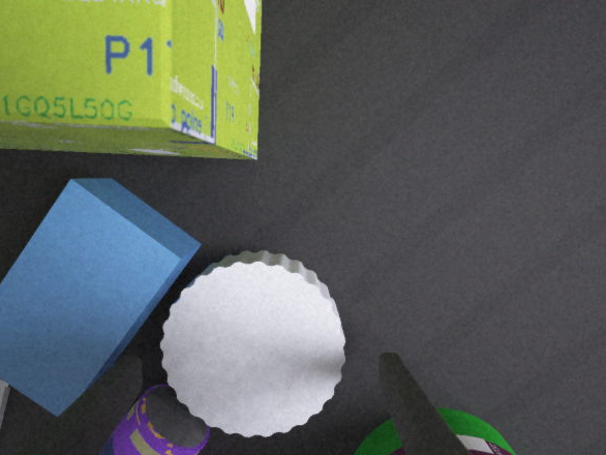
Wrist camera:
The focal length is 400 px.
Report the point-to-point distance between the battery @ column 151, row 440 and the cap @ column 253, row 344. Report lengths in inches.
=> Roughly 1.6 in
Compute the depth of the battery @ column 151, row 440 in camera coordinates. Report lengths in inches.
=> Roughly 4.5 in
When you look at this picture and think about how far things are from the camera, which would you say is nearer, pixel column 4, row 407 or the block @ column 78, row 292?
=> The block @ column 78, row 292
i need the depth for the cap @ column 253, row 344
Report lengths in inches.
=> Roughly 4.7 in
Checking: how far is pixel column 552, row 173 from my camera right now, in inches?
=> Roughly 5.2 in
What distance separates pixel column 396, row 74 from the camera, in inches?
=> Roughly 5.0 in
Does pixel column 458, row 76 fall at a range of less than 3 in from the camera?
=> No
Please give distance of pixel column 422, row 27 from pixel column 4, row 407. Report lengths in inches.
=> Roughly 7.6 in
